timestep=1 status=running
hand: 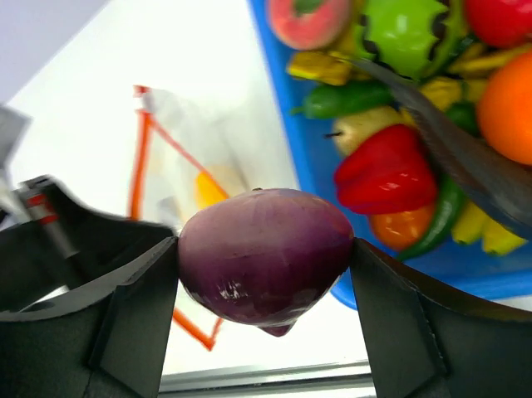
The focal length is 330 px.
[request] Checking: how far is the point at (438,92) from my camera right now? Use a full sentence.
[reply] In camera coordinates, the point at (438,92) has a depth of 29.9 centimetres.
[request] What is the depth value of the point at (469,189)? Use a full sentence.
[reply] The camera is separated from the point at (469,189) by 22.2 centimetres.
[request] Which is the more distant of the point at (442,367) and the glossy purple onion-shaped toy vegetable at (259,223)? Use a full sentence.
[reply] Of the two, the point at (442,367) and the glossy purple onion-shaped toy vegetable at (259,223), the farther is the glossy purple onion-shaped toy vegetable at (259,223).
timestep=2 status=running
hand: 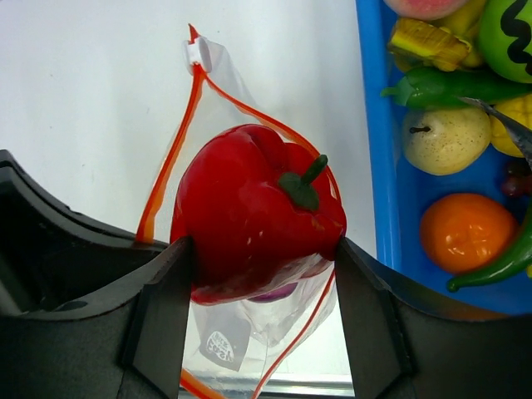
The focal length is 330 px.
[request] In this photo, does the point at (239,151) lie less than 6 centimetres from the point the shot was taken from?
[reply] No.
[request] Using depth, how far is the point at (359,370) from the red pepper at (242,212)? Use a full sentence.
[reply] The straight-line distance between the point at (359,370) and the red pepper at (242,212) is 6.8 centimetres.
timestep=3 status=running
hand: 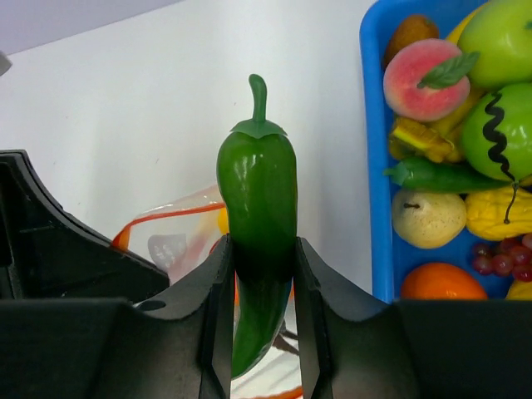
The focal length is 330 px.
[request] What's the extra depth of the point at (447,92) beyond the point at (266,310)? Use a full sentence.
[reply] The point at (447,92) is farther from the camera than the point at (266,310) by 13.6 centimetres.
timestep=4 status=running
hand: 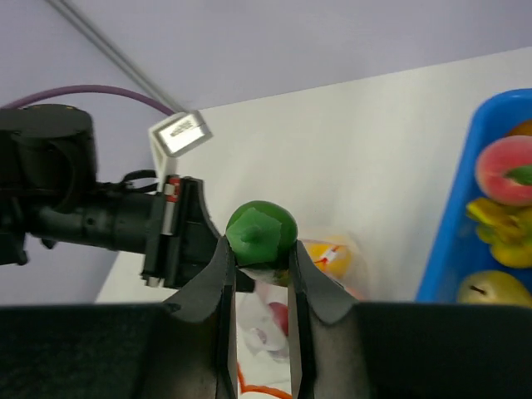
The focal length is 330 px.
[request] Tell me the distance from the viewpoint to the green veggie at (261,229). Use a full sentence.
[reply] Seen from the camera, the green veggie at (261,229) lies at a depth of 12.1 centimetres.
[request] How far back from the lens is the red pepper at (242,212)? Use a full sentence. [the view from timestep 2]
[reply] The distance between the lens and the red pepper at (242,212) is 12.5 centimetres.
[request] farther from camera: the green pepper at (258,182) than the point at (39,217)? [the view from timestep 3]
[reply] No.
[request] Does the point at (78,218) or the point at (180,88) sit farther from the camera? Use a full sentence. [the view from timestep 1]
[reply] Between the point at (78,218) and the point at (180,88), the object deeper in the scene is the point at (180,88).
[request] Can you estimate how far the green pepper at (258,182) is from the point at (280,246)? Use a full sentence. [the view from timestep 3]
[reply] As the crow flies, the point at (280,246) to the green pepper at (258,182) is 3.1 centimetres.
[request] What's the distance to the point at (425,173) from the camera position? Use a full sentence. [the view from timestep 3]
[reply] From where the picture was taken, the point at (425,173) is about 29.7 centimetres away.
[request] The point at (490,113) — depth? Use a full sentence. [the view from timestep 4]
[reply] The point at (490,113) appears at a camera distance of 38.4 centimetres.
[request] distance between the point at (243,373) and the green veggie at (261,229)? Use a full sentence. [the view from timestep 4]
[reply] From the point at (243,373) to the green veggie at (261,229) it is 48.2 centimetres.
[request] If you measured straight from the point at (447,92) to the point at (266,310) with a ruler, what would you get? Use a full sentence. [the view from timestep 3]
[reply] The real-world distance between the point at (447,92) and the point at (266,310) is approximately 25.4 centimetres.
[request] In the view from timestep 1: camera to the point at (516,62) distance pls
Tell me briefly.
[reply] The point at (516,62) is at a depth of 21.3 centimetres.
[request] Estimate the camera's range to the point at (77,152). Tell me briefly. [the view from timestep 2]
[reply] The scene depth at the point at (77,152) is 54.5 centimetres.
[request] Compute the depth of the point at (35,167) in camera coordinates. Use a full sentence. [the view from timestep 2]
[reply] The point at (35,167) has a depth from the camera of 58.7 centimetres.
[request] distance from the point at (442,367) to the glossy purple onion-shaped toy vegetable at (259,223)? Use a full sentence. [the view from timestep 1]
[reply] The actual distance between the point at (442,367) and the glossy purple onion-shaped toy vegetable at (259,223) is close to 6.8 centimetres.
